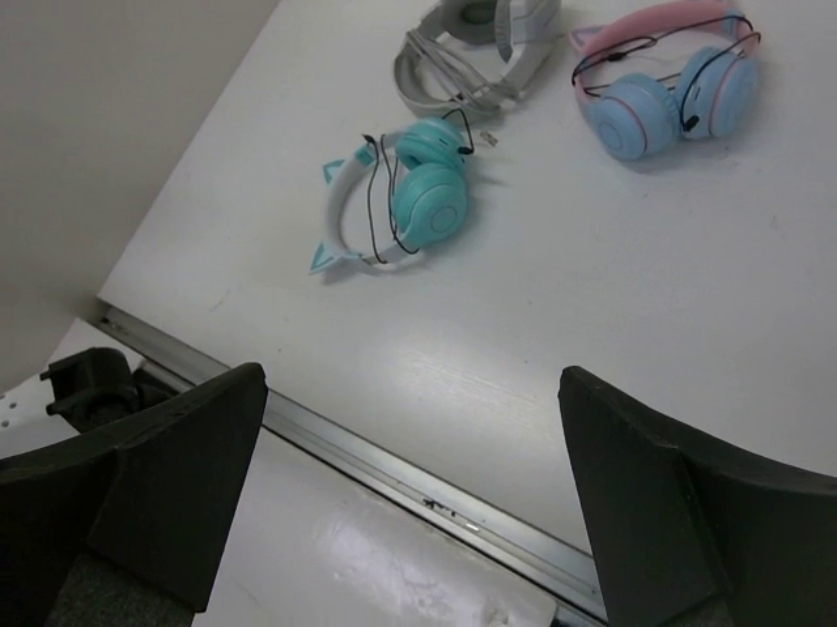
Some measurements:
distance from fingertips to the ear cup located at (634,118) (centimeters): 43.9
